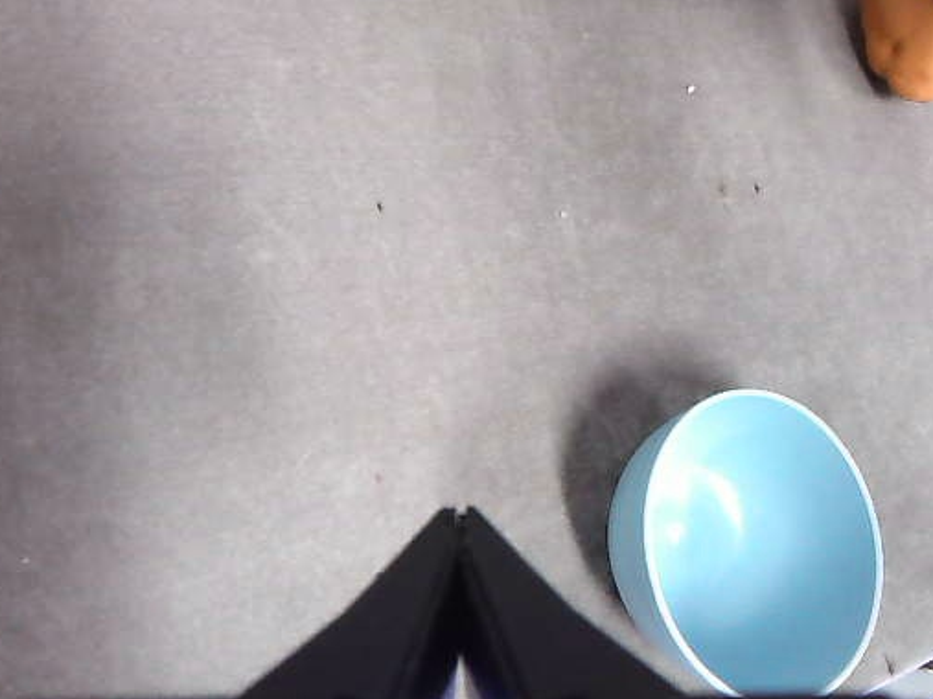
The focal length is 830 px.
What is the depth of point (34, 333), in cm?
27.4
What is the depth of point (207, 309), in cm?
30.0
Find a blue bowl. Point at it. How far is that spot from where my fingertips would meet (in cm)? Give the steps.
Where the fingertips would meet: at (463, 568), depth ~ 12.3 cm
Blue bowl: at (744, 539), depth ~ 37.5 cm
Forward = object depth - fingertip depth = 37.5 - 12.3 = 25.2 cm
Right of the fingertips ~ 12.7 cm
Down from the fingertips ~ 4.8 cm
Straight-line distance = sqrt(forward**2 + right**2 + down**2) = sqrt(25.2**2 + 12.7**2 + 4.8**2) = 28.6 cm
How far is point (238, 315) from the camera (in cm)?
30.4
